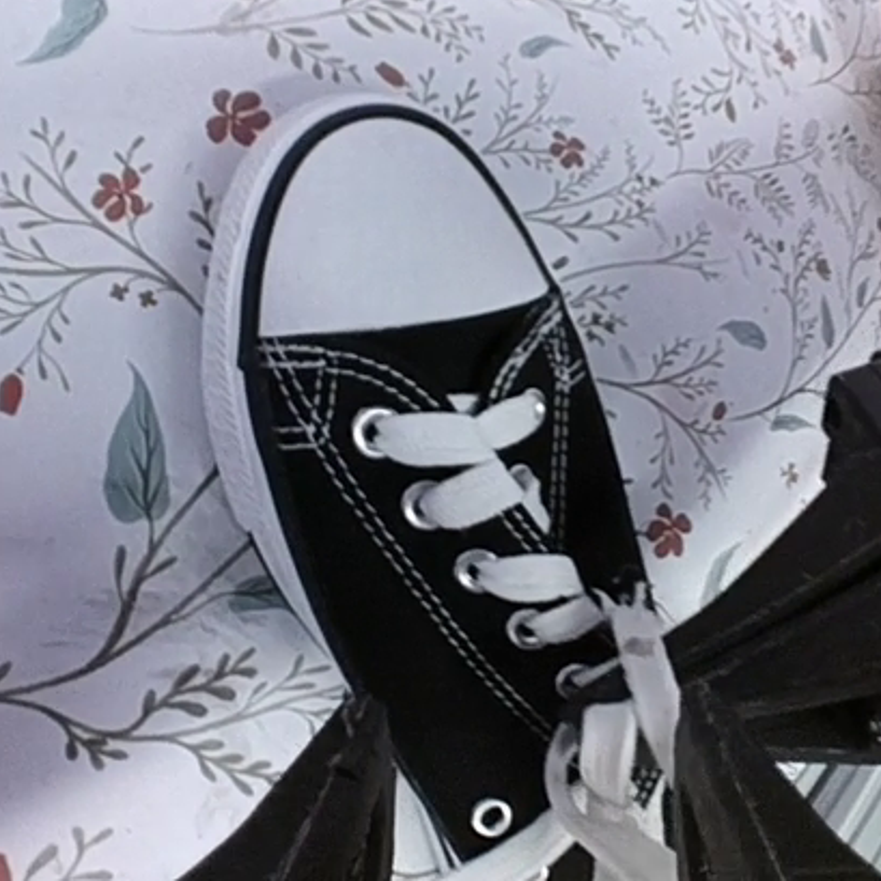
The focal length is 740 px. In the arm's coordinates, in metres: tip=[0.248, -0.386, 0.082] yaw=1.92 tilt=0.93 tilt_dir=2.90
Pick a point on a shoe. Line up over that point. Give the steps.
Shoe: at (406, 418)
Going straight down, the gripper lands at: (392, 681)
Offset right in the picture ≈ -0.005 m
Offset up in the picture ≈ 0.049 m
Picture right, in the arm's axes = (cos(yaw), sin(yaw)) = (cos(1.92), sin(1.92)) = (-0.342, 0.940)
Picture up, in the arm's axes = (-sin(yaw), cos(yaw)) = (-0.940, -0.342)
Move = offset right × picture right + offset up × picture up = -0.005 × (-0.342, 0.940) + 0.049 × (-0.940, -0.342) = (-0.044, -0.021) m
Target = tip + move = (0.248, -0.386) + (-0.044, -0.021) = (0.204, -0.407) m
Distance to move = √((-0.044)² + (-0.021)²) = 0.049 m
Lined up before moving (within 0.02 m)? 0.049 ≥ 0.02, so no
